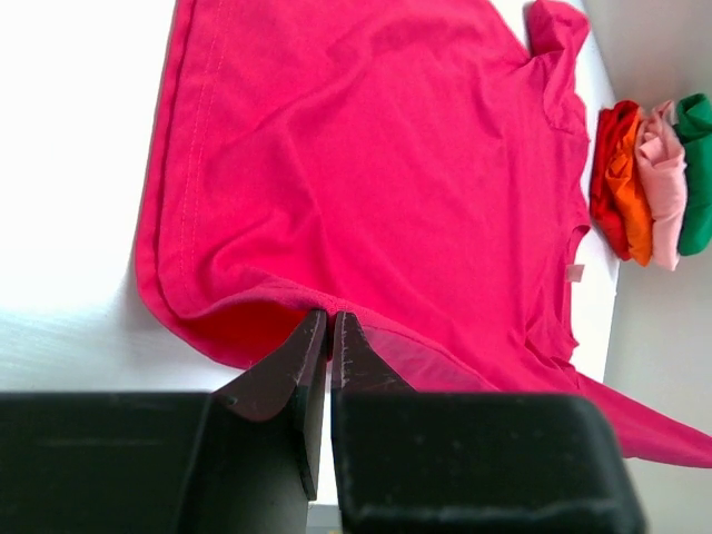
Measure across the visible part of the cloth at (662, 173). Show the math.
Physical size ≈ 24.8 cm
Endpoints: (652, 112), (678, 259)
Apparent size = √((678 − 652)² + (259 − 112)²) = 149 px
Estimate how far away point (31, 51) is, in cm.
17.0
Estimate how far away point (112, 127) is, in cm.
19.1
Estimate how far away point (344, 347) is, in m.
0.106
